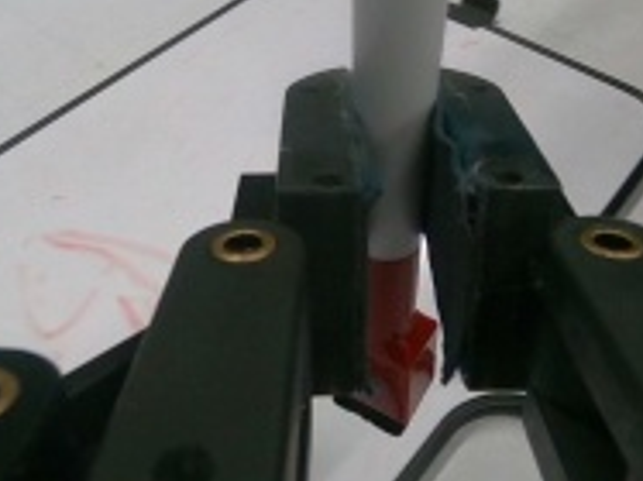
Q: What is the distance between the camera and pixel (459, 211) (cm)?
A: 8.6 centimeters
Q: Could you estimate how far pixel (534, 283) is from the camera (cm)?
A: 8.1 centimeters
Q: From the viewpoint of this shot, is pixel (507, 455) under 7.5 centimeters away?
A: nope
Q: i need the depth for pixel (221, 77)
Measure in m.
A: 0.256 meters
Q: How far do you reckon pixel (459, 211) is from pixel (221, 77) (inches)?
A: 7.3 inches
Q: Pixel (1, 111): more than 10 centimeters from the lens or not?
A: yep
